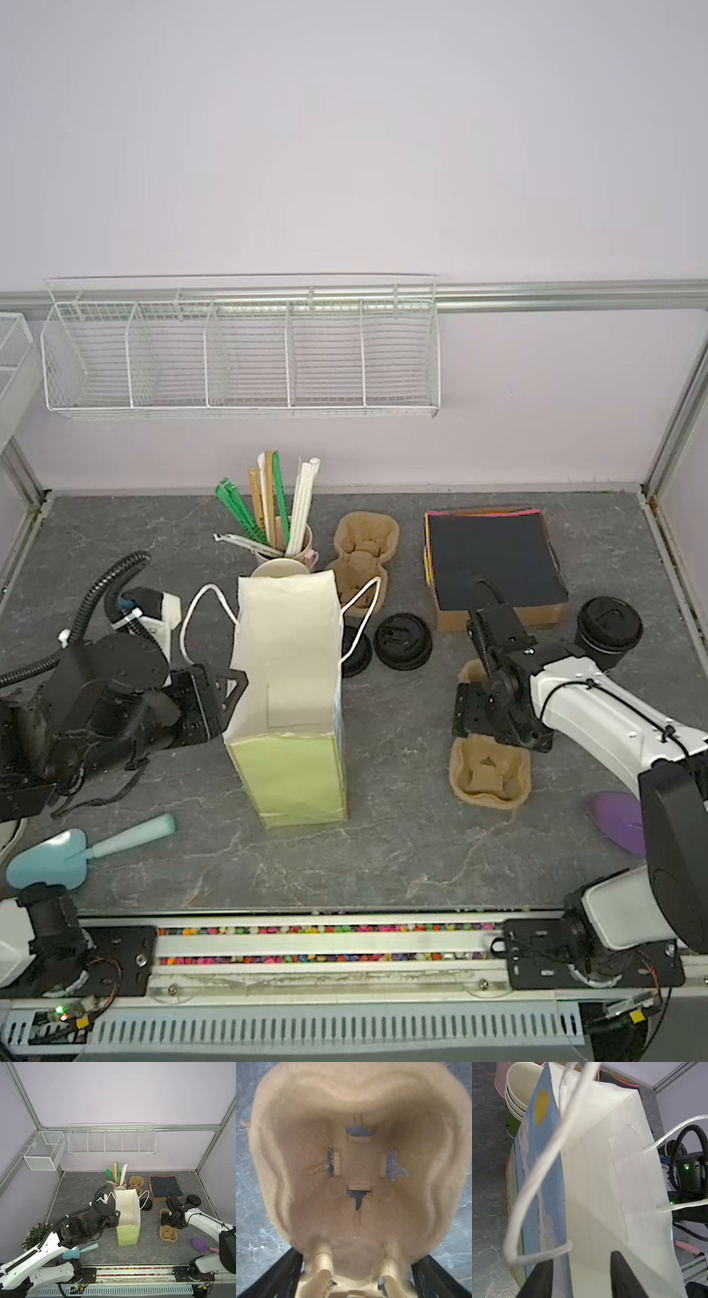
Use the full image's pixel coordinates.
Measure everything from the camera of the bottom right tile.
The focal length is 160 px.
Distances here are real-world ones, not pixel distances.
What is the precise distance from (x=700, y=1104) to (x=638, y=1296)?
2.740 ft

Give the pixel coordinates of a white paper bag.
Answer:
(607, 1178)

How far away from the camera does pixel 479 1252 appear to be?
0.29 meters

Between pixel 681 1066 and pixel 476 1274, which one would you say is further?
pixel 681 1066

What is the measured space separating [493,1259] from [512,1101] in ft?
0.88

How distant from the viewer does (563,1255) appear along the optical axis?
0.10 m

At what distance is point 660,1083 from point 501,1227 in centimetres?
89.2

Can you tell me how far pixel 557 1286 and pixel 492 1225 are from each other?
0.864 feet

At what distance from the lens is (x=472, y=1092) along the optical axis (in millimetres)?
330

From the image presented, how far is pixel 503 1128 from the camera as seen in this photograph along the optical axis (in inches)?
13.90

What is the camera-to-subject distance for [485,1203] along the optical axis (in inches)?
12.01

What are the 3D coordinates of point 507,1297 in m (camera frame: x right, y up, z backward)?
(-0.152, -0.201, -0.298)

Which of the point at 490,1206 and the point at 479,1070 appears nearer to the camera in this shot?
the point at 490,1206

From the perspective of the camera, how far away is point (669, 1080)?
77.1 cm

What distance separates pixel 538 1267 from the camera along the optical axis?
79 millimetres

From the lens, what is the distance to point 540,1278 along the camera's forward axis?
0.07 meters

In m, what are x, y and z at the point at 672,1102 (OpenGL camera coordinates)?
(0.387, 0.349, -0.782)

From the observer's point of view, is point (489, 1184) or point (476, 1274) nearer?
point (476, 1274)
